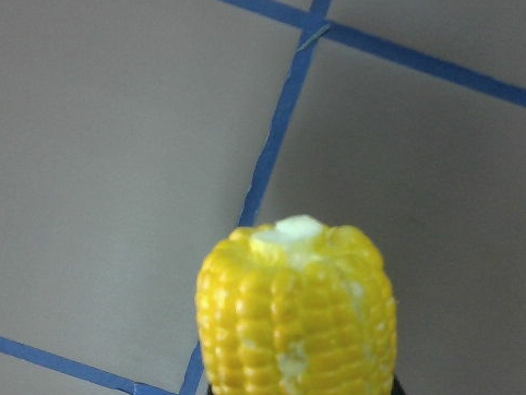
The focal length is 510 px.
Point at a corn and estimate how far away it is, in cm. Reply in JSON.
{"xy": [296, 303], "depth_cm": 12.6}
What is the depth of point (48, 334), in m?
0.31
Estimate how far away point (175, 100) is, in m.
0.29
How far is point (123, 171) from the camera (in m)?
0.30
